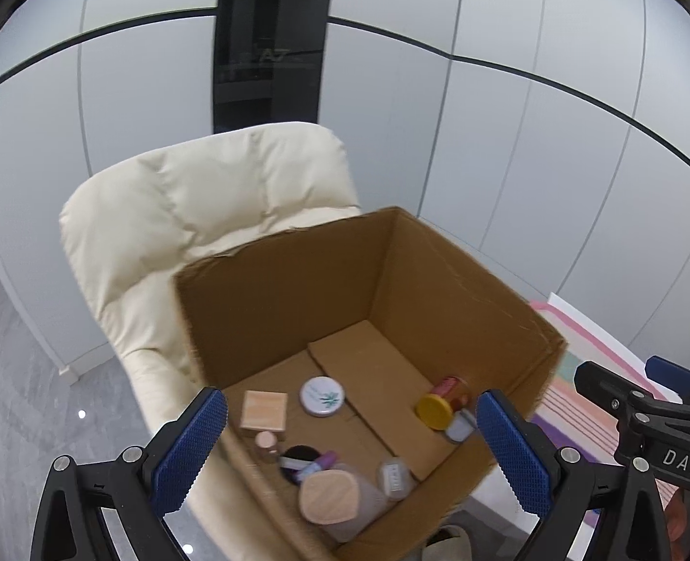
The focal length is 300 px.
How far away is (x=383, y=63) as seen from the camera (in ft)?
3.06

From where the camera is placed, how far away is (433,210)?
5.251 feet

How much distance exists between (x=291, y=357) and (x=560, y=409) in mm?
446

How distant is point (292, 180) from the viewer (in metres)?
0.49

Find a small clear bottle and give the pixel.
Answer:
[394,477]

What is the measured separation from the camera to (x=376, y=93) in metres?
1.01

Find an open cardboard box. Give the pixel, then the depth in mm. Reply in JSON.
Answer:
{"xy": [280, 307], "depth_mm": 359}

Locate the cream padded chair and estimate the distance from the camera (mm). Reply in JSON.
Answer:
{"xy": [198, 210], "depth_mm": 406}

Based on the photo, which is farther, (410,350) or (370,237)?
(410,350)

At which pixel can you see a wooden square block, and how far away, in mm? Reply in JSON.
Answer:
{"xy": [264, 411], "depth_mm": 319}

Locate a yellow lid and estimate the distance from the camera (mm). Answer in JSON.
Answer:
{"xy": [437, 409], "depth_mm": 350}

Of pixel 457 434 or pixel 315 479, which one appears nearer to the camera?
pixel 315 479

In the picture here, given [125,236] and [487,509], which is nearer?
[487,509]

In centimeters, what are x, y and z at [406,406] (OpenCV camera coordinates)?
(8.9, 18.1, 39.6)

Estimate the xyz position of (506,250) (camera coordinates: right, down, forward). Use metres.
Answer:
(0.800, -0.163, 1.321)

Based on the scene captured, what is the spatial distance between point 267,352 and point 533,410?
334 millimetres

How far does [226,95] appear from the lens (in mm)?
690

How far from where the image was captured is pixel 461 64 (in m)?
1.09

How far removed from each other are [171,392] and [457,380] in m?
0.37

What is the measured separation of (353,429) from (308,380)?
0.300 ft

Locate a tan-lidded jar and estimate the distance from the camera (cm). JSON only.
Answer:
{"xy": [331, 498], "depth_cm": 24.7}

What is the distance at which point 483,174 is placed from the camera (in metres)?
1.27

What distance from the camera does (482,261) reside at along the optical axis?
145.7 cm
